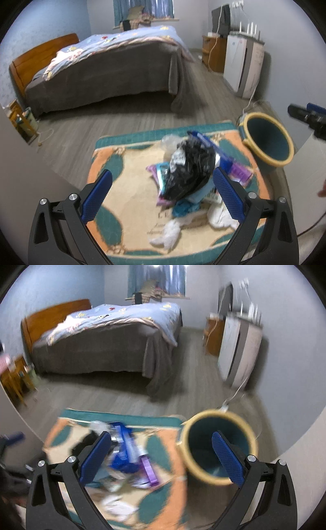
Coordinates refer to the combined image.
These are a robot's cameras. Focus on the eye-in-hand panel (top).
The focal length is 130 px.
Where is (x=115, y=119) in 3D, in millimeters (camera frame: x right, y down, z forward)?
(-341, -105, 854)

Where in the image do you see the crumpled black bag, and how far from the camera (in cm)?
[191,171], 19.1 cm

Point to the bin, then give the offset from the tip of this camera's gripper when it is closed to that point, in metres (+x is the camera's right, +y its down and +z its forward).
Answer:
(268, 140), offset (0.502, -0.006, 0.308)

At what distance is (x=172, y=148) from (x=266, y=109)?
1048 millimetres

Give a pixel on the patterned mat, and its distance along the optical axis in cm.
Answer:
(126, 195), 28.5 cm

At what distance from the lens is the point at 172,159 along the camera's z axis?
234mm

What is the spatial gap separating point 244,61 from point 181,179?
1072 mm

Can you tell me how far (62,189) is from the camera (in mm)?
246

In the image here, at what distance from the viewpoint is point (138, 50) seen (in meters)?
0.63

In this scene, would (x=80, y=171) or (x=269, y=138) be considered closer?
(x=269, y=138)

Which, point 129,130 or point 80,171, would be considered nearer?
point 80,171

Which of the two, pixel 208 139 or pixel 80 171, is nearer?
pixel 208 139

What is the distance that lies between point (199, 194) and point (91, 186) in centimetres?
22.0

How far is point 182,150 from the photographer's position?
0.23 m

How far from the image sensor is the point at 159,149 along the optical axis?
0.38 meters

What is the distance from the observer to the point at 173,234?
19.2 cm

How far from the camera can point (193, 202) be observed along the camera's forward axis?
0.751ft

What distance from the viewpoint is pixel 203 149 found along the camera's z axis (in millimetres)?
229

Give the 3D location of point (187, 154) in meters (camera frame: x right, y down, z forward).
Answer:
(0.042, 0.036, 0.217)

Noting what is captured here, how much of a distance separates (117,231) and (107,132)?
66.6cm
